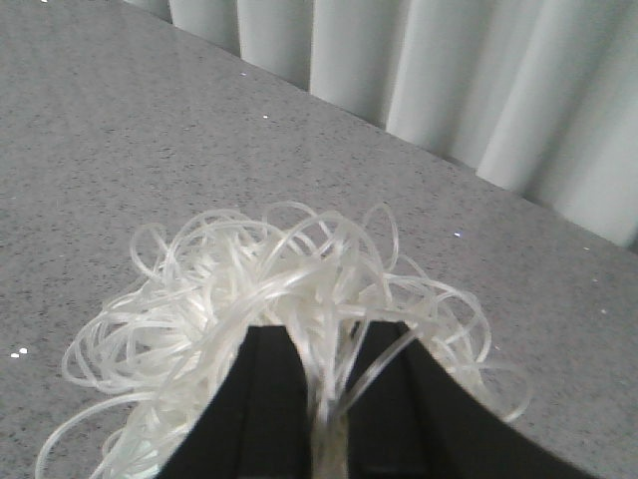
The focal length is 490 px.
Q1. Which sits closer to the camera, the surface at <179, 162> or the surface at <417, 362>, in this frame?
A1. the surface at <417, 362>

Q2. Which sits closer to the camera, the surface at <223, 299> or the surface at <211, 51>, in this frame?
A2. the surface at <223, 299>

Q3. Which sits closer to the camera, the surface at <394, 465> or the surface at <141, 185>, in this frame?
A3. the surface at <394, 465>

